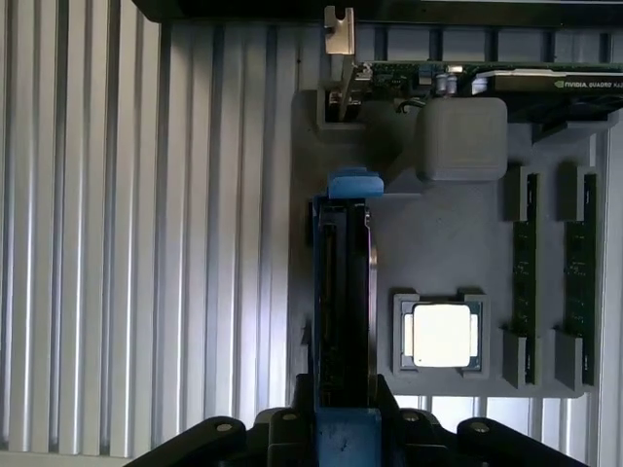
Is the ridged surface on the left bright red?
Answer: No, the ridged surface on the left is silver-grey.
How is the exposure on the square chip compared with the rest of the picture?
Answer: The chip's top is very bright and almost washed out, while much of the rest is dimmer.
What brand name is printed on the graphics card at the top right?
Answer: NVIDIA
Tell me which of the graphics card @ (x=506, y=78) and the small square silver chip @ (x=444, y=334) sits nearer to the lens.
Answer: graphics card
